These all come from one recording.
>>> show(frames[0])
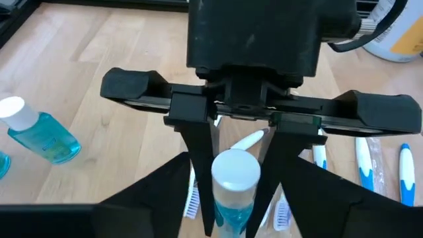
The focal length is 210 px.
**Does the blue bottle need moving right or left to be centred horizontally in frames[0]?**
Right

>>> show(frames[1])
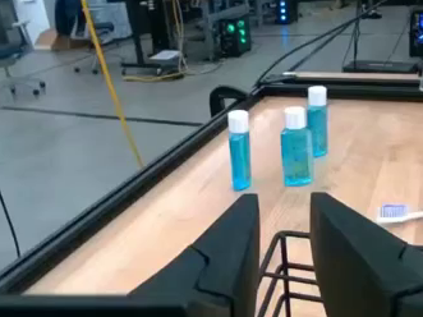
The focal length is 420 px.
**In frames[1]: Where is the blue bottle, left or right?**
Right

